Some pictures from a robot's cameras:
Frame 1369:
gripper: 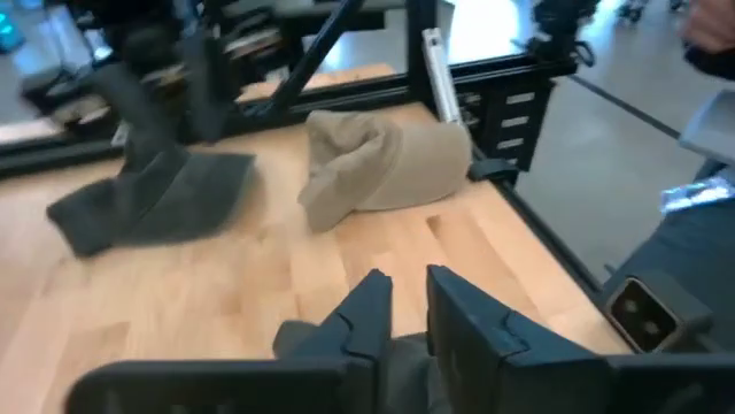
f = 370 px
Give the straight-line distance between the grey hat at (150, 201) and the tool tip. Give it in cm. Approx. 36.0 centimetres.
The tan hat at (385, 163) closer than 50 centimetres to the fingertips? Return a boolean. True
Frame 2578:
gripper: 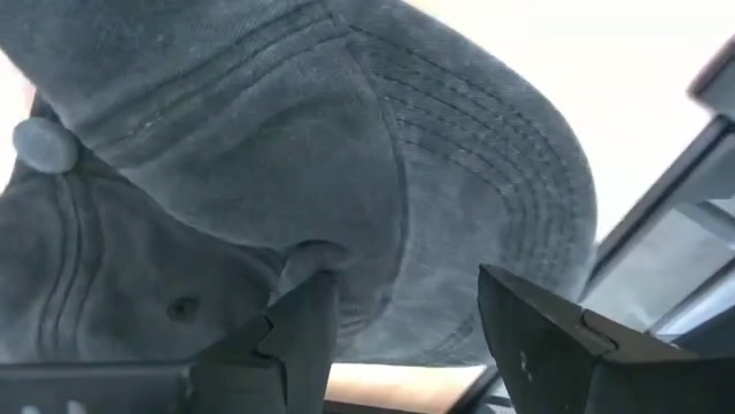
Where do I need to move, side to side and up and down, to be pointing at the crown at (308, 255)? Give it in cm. 2.8 centimetres to the left and 0.5 centimetres up.
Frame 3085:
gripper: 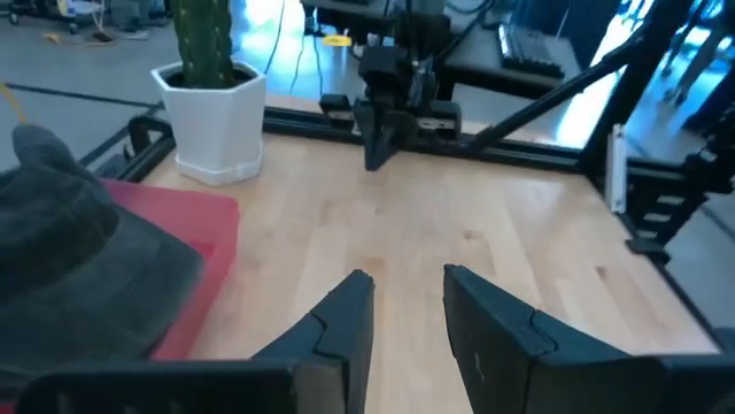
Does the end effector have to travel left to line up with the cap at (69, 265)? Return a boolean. True
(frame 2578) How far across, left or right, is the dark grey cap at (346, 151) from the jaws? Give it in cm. 1.7 centimetres to the left.
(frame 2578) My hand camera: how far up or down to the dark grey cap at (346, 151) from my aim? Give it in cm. 3.6 centimetres up.
